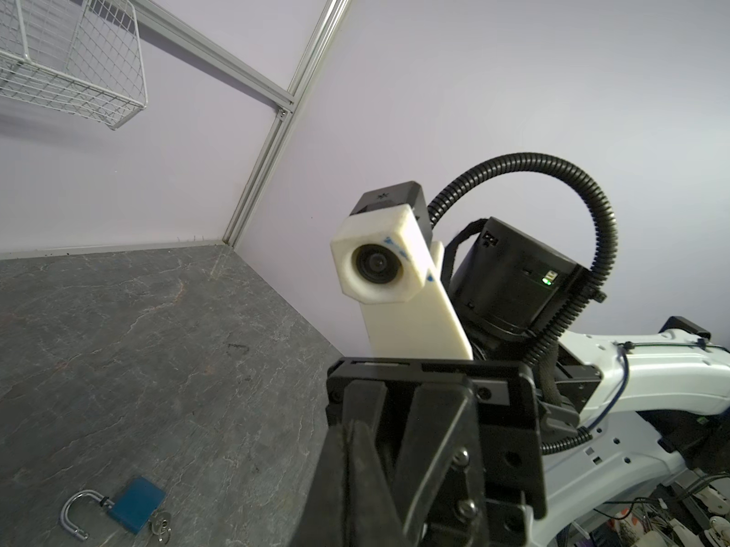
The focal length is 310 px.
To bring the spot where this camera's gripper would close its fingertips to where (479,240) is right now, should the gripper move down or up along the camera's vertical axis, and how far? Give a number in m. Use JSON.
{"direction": "up", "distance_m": 0.070}

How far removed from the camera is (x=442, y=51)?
660 mm

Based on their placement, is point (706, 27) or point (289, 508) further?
point (706, 27)

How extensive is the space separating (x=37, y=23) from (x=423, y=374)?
565mm

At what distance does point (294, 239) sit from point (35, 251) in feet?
1.619

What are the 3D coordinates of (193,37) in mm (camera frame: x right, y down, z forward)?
(-275, -352, 467)

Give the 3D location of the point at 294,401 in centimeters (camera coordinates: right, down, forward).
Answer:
(-12.6, 21.2, 53.9)

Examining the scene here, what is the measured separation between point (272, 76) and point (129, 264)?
0.476 metres

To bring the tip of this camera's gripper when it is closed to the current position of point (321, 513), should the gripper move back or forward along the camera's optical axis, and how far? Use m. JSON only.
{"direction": "back", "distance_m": 0.032}

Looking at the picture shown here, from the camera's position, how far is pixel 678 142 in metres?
0.567

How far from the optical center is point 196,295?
0.599 meters

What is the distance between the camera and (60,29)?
0.356 meters

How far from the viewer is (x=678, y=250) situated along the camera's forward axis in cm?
59.0

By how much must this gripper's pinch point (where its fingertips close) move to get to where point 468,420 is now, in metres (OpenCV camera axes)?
(0.046, 0.002, 0.025)

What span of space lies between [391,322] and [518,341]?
9.2 cm

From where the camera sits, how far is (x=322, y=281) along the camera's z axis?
2.568 feet

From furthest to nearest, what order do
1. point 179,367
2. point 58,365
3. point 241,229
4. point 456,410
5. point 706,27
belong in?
point 241,229 > point 706,27 > point 179,367 > point 58,365 > point 456,410

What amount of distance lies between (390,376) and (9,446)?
1.318 feet

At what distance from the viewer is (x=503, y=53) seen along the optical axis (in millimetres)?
629

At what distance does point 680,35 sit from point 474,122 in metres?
0.326

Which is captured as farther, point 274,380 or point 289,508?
point 274,380

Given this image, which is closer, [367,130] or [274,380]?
[274,380]

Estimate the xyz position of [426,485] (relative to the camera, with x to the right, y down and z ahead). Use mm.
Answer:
(19, 63, 100)

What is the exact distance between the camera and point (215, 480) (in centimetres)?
36.9

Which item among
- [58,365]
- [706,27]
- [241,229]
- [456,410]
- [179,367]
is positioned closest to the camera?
[456,410]

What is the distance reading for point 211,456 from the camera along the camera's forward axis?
0.386m

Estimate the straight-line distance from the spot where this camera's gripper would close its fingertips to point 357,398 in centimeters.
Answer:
4.4
